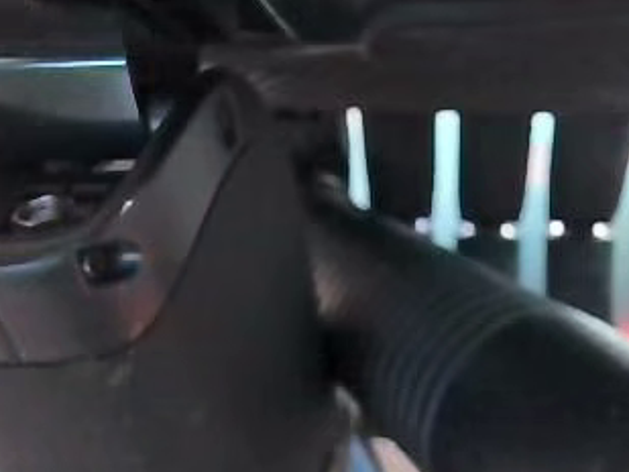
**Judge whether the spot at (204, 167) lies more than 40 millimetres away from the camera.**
Yes.

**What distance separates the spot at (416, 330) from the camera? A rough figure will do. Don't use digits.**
Eighty-two millimetres.

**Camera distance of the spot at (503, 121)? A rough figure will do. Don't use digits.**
One hundred eleven millimetres.

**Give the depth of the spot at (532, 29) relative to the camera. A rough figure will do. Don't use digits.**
Sixty-one millimetres.

